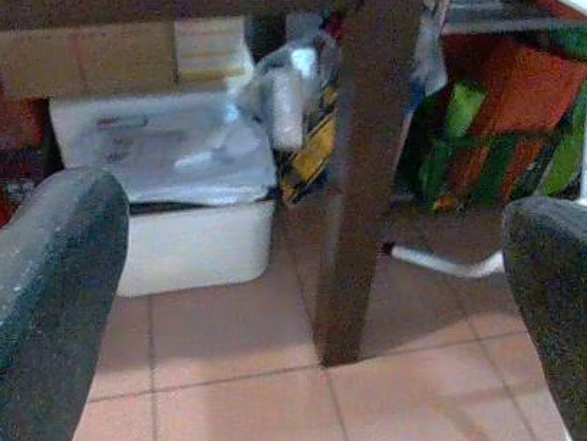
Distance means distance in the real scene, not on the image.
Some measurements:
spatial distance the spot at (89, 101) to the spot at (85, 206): 40.8 inches.
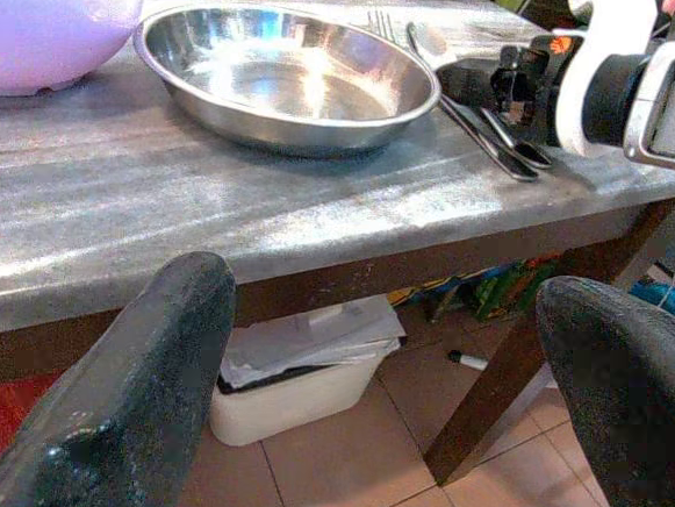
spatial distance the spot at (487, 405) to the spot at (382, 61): 22.6 inches.
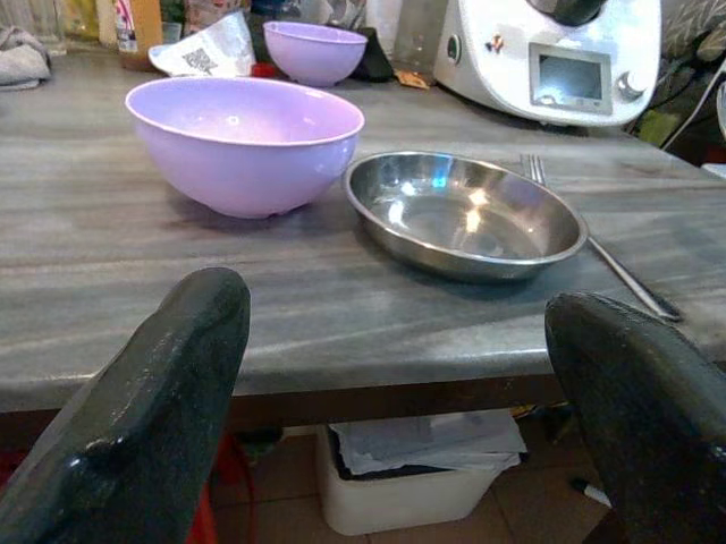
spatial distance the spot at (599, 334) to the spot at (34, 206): 12.6 inches.
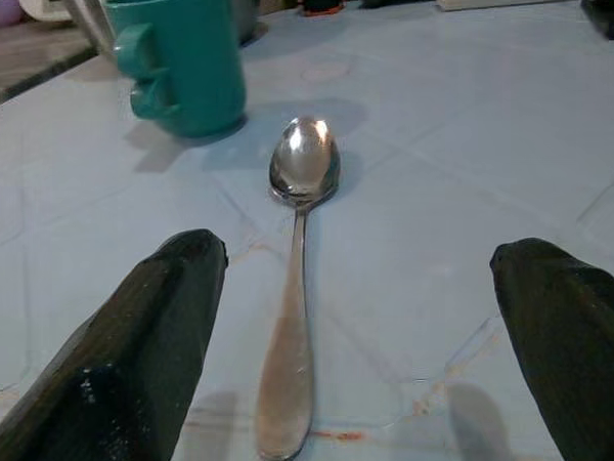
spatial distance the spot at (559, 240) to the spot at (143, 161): 10.2 inches.
